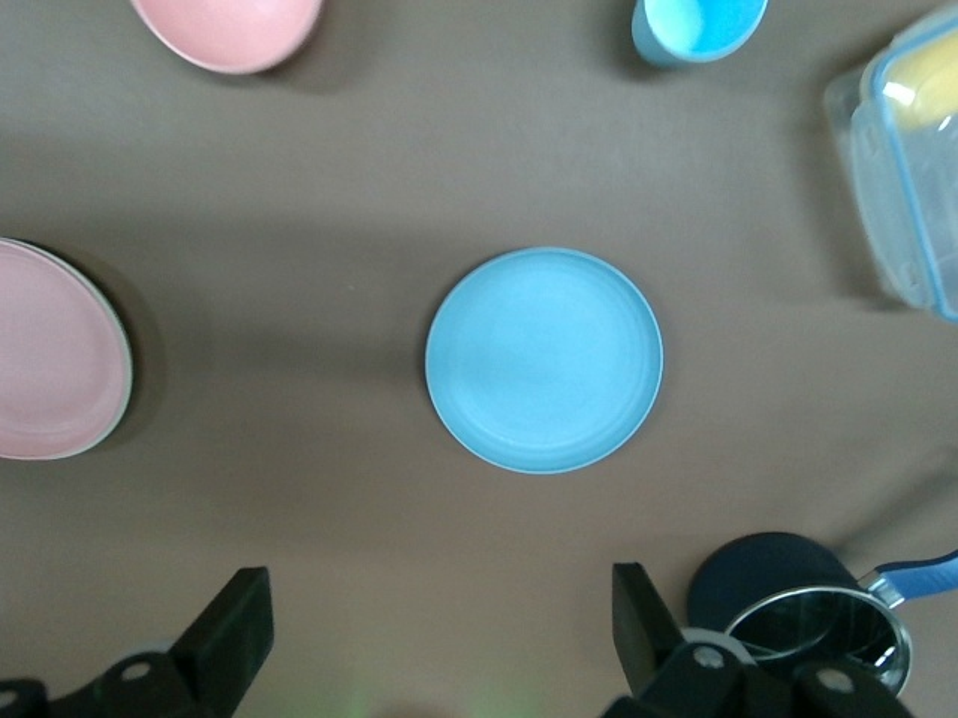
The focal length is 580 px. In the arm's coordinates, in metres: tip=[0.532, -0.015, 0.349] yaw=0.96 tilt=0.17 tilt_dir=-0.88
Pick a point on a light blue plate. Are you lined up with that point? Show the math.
Light blue plate: pixel (544, 359)
Spot straight below the gripper: (484, 317)
Gap right in the image ≈ 0.052 m
Gap up in the image ≈ -0.039 m
Image right, in the arm's axes = (cos(yaw), sin(yaw)) = (cos(0.96), sin(0.96)) = (0.574, 0.819)
Image up, in the arm's axes = (-sin(yaw), cos(yaw)) = (-0.819, 0.574)
Move = gap right * image right + gap up * image up = 0.052 * (0.574, 0.819) + (-0.039) * (-0.819, 0.574) = (0.062, 0.020) m
New position = tip + move = (0.532, -0.015) + (0.062, 0.020) = (0.594, 0.005) m
Distance to move = sqrt(0.062^2 + 0.020^2) = 0.065 m
Lined up (within 0.02 m)? 0.065 >= 0.02, so no
